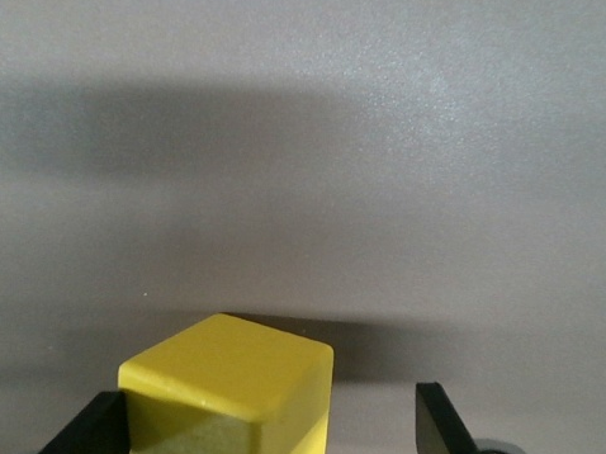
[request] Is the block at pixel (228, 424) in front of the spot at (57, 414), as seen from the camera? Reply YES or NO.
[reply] YES
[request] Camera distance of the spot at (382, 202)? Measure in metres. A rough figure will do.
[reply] approx. 0.17 m
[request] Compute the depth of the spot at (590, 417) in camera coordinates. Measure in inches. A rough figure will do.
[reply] approx. 8 in
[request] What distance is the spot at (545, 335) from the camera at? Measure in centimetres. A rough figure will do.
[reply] approx. 18 cm
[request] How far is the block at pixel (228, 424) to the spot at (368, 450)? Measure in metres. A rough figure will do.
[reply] approx. 0.09 m
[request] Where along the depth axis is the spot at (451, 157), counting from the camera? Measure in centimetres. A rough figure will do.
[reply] approx. 17 cm
